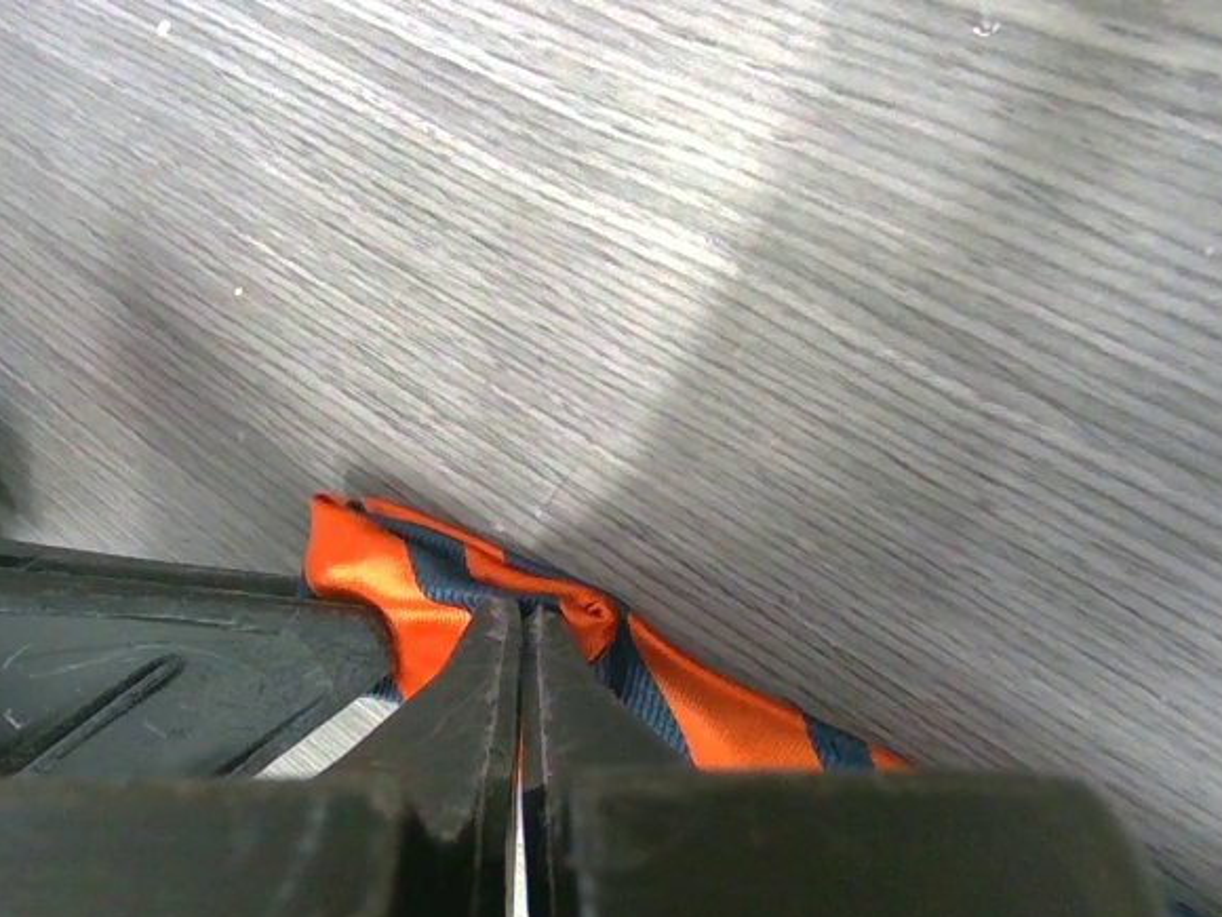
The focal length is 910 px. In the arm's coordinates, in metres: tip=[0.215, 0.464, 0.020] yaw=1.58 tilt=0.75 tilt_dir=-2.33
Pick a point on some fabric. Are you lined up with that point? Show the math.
Fabric: at (399, 563)
Going straight down, the gripper lands at: (551, 607)
Gap right in the picture ≈ -0.024 m
Gap up in the picture ≈ 0.006 m
Picture right, in the arm's axes = (cos(yaw), sin(yaw)) = (cos(1.58), sin(1.58)) = (-0.009, 1.000)
Picture up, in the arm's axes = (-sin(yaw), cos(yaw)) = (-1.000, -0.009)
Move = gap right · picture right + gap up · picture up = -0.024 · (-0.009, 1.000) + 0.006 · (-1.000, -0.009) = (-0.006, -0.024) m
Target = tip + move = (0.215, 0.464) + (-0.006, -0.024) = (0.209, 0.440) m
Length of the move = √((-0.006)² + (-0.024)²) = 0.025 m
Lined up (within 0.02 m)? 0.025 ≥ 0.02, so no
